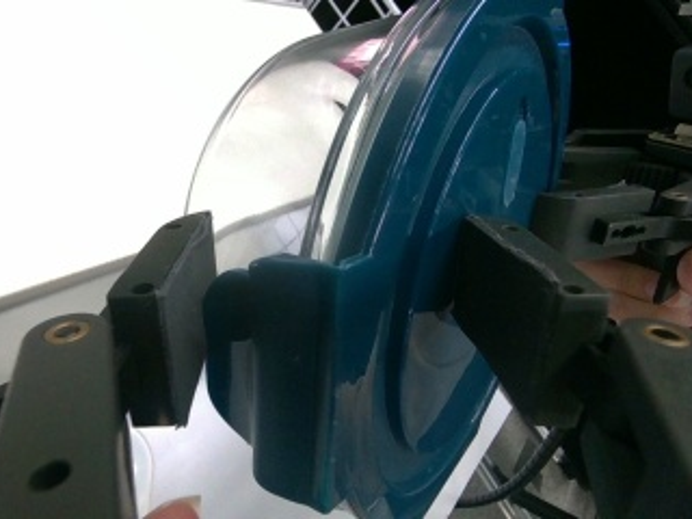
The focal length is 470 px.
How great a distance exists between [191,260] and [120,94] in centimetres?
35.8

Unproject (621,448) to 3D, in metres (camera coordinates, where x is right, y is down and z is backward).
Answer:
(0.038, 0.026, -0.069)

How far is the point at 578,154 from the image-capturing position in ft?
0.759

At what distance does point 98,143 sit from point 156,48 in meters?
0.123

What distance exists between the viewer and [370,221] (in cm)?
8.8

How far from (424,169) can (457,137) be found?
16mm

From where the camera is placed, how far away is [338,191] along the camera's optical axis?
0.091 metres

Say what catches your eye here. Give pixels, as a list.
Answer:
- clear bowl (275, 139)

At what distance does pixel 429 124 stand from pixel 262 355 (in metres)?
0.055

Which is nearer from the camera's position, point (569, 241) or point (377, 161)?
point (377, 161)

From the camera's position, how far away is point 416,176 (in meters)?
0.092

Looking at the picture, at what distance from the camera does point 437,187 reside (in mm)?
100

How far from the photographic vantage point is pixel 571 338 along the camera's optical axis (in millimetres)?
82

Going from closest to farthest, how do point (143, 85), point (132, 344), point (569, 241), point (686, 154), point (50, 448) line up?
1. point (50, 448)
2. point (132, 344)
3. point (569, 241)
4. point (686, 154)
5. point (143, 85)

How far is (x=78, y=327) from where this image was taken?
72mm

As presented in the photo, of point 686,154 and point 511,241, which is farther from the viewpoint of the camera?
point 686,154

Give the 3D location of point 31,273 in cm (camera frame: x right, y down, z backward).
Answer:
(-21.0, 0.9, -29.6)

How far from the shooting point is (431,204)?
0.099 meters
